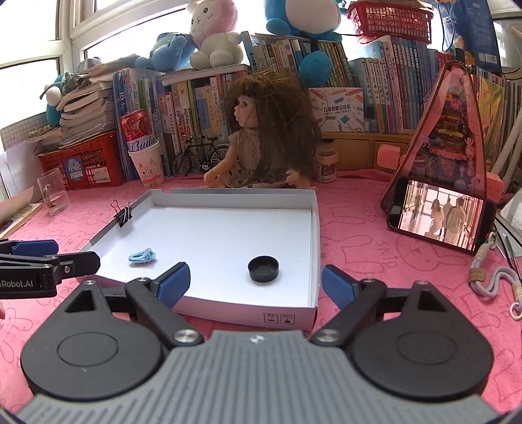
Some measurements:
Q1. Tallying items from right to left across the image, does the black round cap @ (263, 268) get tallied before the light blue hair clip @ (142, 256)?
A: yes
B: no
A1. A

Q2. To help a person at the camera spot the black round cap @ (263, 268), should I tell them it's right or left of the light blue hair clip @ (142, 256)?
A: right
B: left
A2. A

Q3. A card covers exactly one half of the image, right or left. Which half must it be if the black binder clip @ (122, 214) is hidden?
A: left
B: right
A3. A

